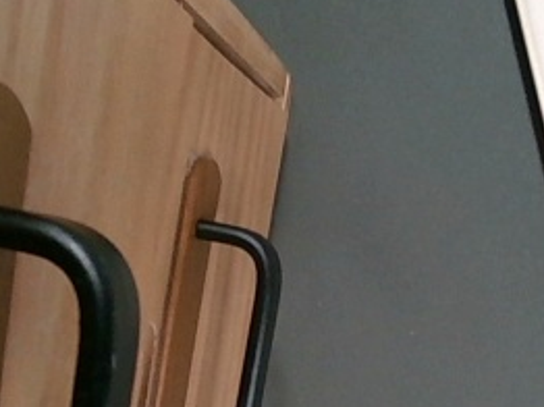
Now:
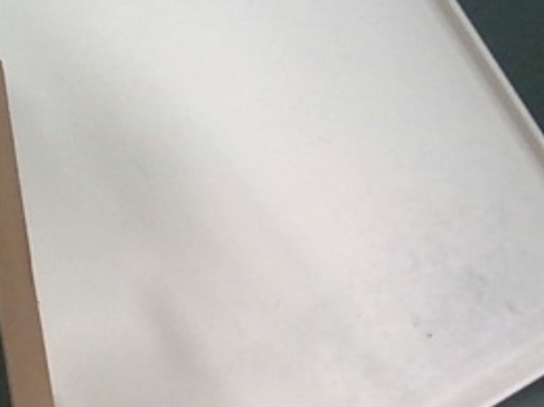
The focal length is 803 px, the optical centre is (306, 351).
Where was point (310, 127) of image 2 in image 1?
out of view
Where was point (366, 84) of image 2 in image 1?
out of view
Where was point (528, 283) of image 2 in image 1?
out of view
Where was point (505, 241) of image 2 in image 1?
out of view
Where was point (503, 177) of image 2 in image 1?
out of view
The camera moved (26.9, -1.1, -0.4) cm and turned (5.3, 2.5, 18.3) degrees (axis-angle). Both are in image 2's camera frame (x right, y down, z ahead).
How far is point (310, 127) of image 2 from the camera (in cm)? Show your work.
In image 1: out of view, so can't triangulate
Depth by eye ~ 38.2 cm
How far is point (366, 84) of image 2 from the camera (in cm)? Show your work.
In image 1: out of view, so can't triangulate
Depth by eye ~ 37.7 cm
